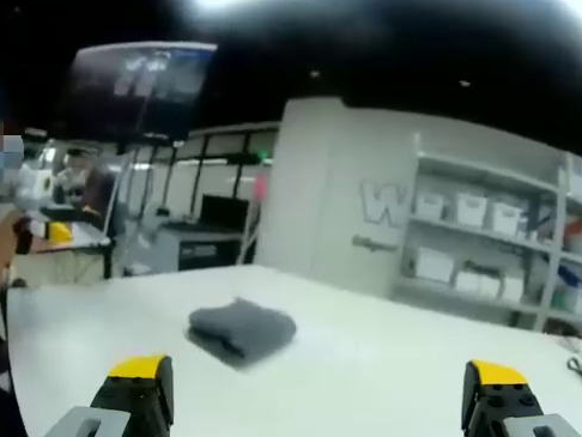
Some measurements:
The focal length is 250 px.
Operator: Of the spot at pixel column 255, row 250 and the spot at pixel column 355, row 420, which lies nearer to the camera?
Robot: the spot at pixel column 355, row 420
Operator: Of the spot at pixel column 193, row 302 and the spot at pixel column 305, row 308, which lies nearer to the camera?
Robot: the spot at pixel column 193, row 302
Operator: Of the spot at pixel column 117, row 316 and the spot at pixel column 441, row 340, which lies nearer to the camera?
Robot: the spot at pixel column 117, row 316
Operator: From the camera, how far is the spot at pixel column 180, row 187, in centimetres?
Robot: about 469.7 centimetres
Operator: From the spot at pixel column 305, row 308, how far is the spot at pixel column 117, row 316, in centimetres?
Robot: about 56.4 centimetres
